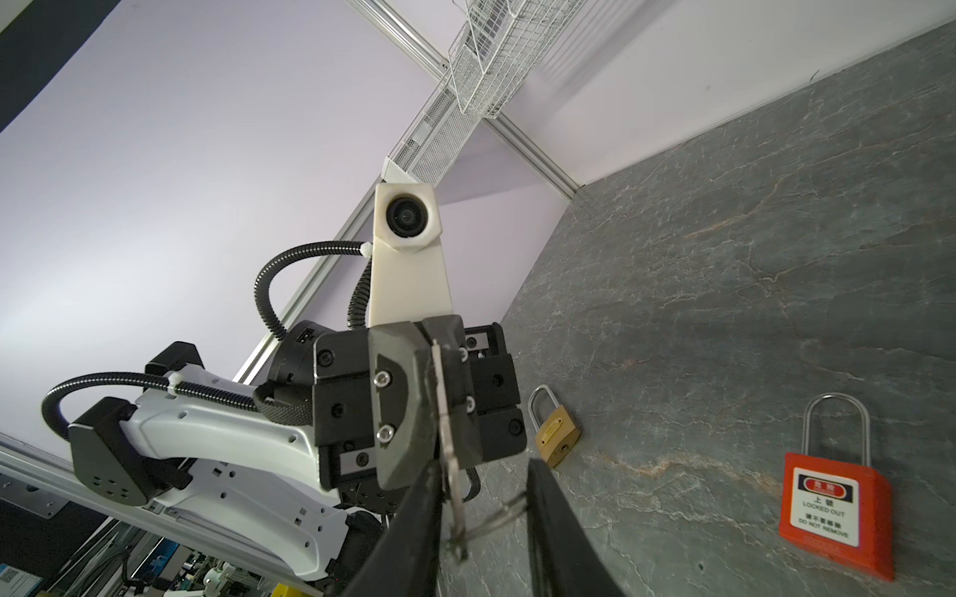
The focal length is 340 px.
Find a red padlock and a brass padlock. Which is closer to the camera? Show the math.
Red padlock: at (838, 496), depth ≈ 18.1 cm
Brass padlock: at (559, 434), depth ≈ 38.6 cm
Compare the depths: 18.1 < 38.6
Answer: red padlock
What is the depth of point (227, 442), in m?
0.278
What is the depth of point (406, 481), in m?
0.126
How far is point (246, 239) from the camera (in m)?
0.680
